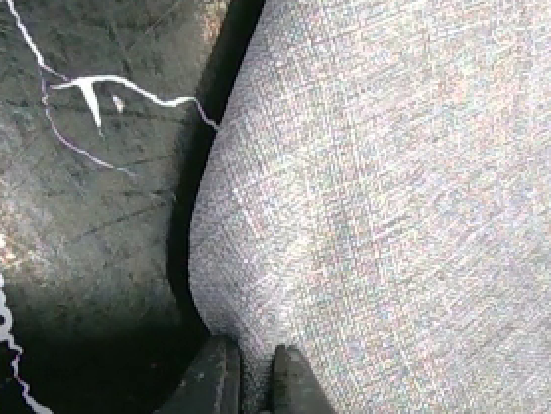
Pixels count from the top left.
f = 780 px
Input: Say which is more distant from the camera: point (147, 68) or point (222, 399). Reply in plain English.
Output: It's point (147, 68).
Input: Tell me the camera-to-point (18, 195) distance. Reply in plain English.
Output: It's 12.9 cm away.
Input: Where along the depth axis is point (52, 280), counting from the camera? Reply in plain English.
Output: It's about 13.3 cm away.
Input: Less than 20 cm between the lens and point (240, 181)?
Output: Yes
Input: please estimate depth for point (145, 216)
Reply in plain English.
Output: It's roughly 14.1 cm from the lens.
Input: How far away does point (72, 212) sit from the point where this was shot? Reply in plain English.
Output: The camera is 13.4 cm from point (72, 212).
